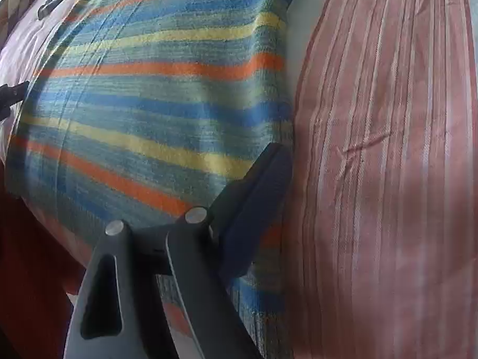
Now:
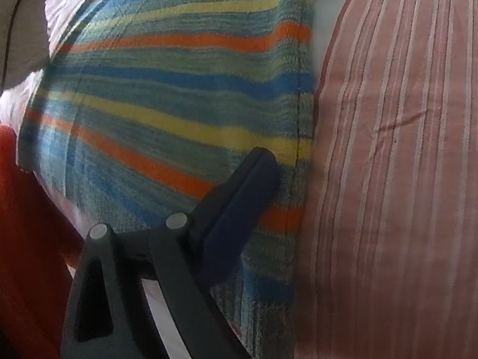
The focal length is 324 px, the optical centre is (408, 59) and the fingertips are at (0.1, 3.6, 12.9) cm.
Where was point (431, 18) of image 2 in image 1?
[395, 45]
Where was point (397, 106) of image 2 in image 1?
[364, 129]
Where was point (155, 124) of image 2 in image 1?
[144, 151]
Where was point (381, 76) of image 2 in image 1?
[349, 102]
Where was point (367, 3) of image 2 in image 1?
[335, 31]
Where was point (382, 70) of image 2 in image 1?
[349, 96]
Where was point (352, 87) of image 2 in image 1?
[323, 113]
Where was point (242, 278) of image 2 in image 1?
[239, 290]
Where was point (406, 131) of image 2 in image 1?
[372, 151]
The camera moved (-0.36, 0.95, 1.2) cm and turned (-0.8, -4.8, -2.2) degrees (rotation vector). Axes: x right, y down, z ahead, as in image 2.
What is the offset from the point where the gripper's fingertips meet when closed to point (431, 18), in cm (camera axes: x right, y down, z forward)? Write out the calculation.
Same point in image 1: (395, 45)
Lens distortion: small
Without the rotation = (395, 45) rotated by (0.8, 4.8, 2.2) degrees = (423, 40)
Parallax in y = 40 - 18 = 22 px
Pixels from centre = 40 - 59 = -19 px
Depth = (focal length * move down - pixels from centre * move ahead) / parallax = (324 * 0.95 - (-19) * 1.2) / 22 = (307.8 - (-22.8)) / 22 = 330.6 / 22 = 15.0 cm
Right of the camera = (x - centre x) * depth / focal length = (431 - 408) * 15.0 / 324 = 1.1 cm
Down from the camera = (y - centre y) * depth / focal length = (18 - 59) * 15.0 / 324 = -1.9 cm
From the fingertips = (right, down, depth) - fingertips = (1.1, -1.9, 15.0) - (0.1, 3.6, 12.9) = (1.0, -5.5, 2.1) cm
If I closed now, would that point be between the fingertips? no
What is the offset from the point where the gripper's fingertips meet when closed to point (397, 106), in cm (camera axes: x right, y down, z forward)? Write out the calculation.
Same point in image 1: (364, 129)
Lens distortion: small
Without the rotation = (364, 129) rotated by (0.8, 4.8, 2.2) degrees = (389, 123)
Parallax in y = 123 - 106 = 17 px
Pixels from centre = 123 - 59 = 64 px
Depth = (focal length * move down - pixels from centre * move ahead) / parallax = (324 * 0.95 - 64 * 1.2) / 17 = (307.8 - 76.8) / 17 = 231 / 17 = 13.6 cm
Right of the camera = (x - centre x) * depth / focal length = (397 - 408) * 13.6 / 324 = -0.5 cm
Down from the camera = (y - centre y) * depth / focal length = (106 - 59) * 13.6 / 324 = 2.0 cm
From the fingertips = (right, down, depth) - fingertips = (-0.5, 2.0, 13.6) - (0.1, 3.6, 12.9) = (-0.6, -1.6, 0.7) cm
If I closed now, would that point be between the fingertips? maybe
